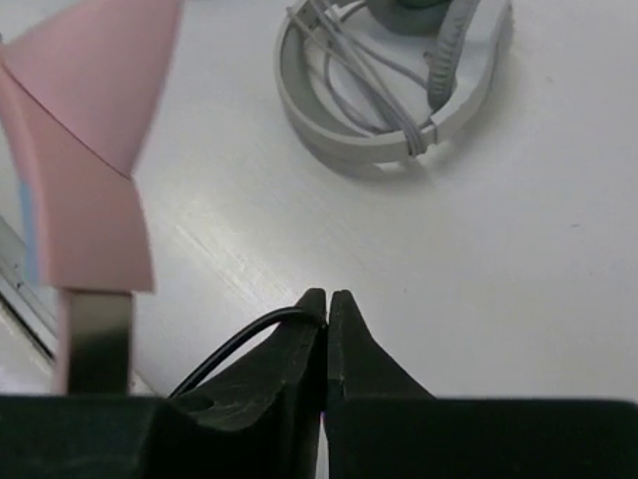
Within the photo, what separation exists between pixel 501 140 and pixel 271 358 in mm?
455

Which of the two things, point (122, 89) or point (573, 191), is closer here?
point (122, 89)

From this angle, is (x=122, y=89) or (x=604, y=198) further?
(x=604, y=198)

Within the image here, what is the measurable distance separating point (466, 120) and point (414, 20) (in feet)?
0.428

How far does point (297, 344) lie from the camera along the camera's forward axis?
0.102 meters

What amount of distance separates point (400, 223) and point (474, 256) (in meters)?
0.069

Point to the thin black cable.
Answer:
(230,344)

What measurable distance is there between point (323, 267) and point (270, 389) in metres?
0.385

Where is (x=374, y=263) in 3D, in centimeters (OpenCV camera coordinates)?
(4.7, 2.0, 46.6)

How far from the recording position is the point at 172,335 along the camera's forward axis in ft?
1.489

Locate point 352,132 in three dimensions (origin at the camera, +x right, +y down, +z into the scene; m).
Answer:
(0.028, -0.089, 0.458)

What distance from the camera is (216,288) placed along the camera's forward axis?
465 mm

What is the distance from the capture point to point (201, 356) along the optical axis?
447mm

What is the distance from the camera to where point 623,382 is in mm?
423

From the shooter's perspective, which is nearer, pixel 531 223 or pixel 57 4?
pixel 531 223

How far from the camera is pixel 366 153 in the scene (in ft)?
1.496

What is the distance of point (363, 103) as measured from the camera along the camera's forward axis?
0.518 meters

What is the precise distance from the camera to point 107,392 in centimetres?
12.1
